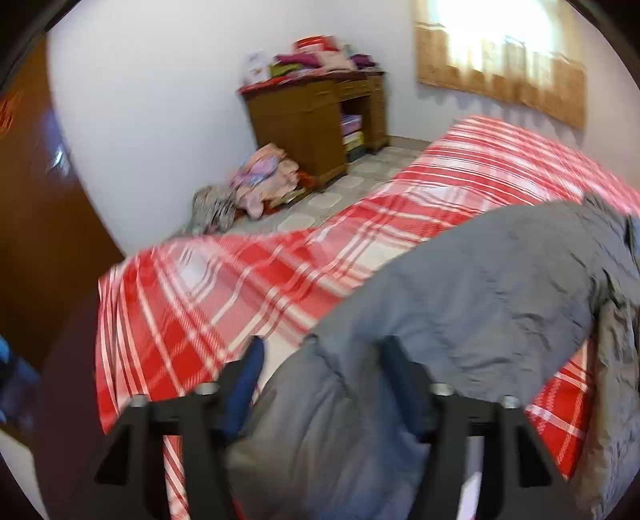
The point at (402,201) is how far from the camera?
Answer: 0.324 m
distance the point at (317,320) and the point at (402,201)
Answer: 0.227 m
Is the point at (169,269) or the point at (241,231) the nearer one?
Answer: The point at (169,269)
